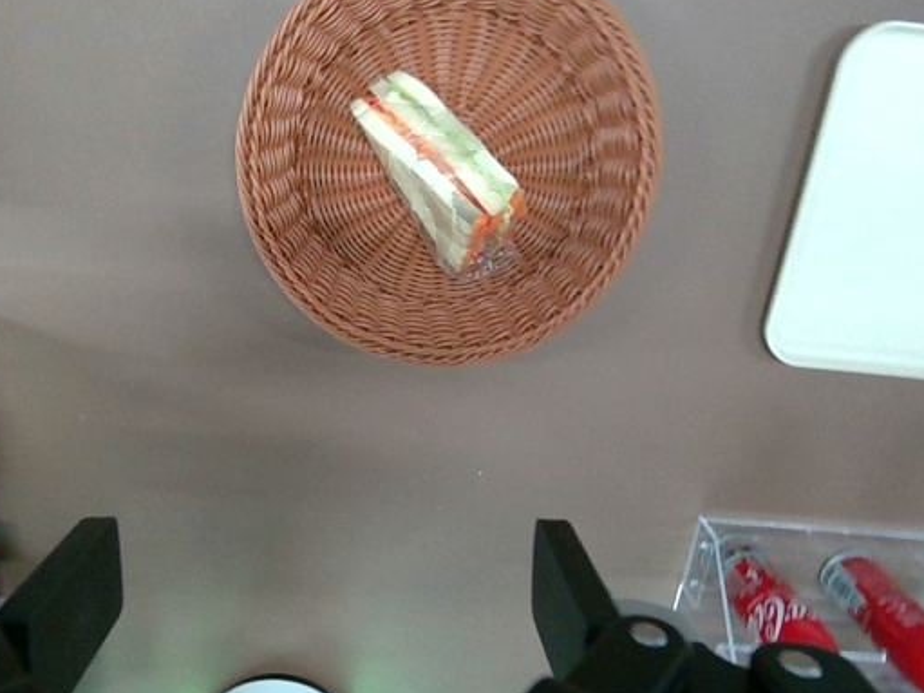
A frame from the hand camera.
Horizontal direction the basket at (326,250) must be moved in the image to align with the gripper: right.
The correct sideways move for the gripper to avoid the sandwich at (440,172) is to the left.
